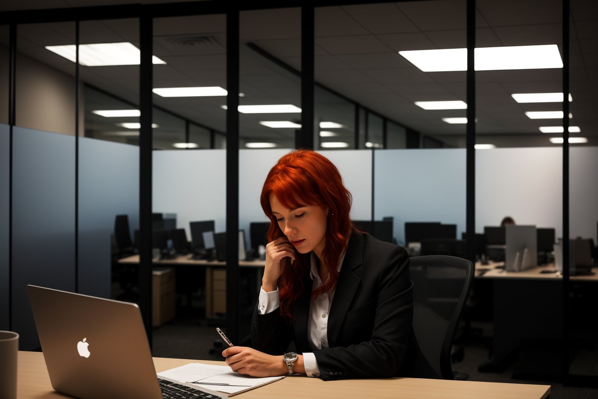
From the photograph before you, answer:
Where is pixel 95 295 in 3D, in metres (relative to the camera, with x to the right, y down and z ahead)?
(-1.60, 0.75, 4.40)

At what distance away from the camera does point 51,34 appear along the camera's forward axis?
4297 millimetres

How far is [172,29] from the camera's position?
4.20 metres

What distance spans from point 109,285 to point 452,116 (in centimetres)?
340

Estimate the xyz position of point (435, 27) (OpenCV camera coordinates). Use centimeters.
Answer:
(97, -122, 397)

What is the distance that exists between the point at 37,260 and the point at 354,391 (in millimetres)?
3482

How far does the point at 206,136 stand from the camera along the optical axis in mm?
4938

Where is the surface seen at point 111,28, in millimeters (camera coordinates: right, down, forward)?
(-1410, -1289, 4215)

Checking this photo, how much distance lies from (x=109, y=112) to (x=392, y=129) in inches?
109

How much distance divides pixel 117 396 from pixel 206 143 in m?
3.91

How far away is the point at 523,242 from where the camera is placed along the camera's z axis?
16.6 ft

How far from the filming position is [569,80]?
3.51 m

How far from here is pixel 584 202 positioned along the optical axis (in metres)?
4.48

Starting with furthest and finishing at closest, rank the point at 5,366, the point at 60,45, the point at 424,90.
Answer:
1. the point at 424,90
2. the point at 60,45
3. the point at 5,366

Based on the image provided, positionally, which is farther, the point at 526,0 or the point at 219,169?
the point at 219,169

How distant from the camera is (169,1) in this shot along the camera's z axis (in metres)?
3.94

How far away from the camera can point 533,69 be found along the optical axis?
160 inches

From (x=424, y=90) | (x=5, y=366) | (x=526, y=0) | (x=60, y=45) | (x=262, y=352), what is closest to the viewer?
(x=5, y=366)

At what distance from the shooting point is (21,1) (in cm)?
398

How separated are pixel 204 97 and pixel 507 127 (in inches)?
127

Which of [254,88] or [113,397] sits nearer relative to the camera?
[113,397]

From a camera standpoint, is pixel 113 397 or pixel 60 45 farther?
pixel 60 45

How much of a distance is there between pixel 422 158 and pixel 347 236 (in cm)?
279
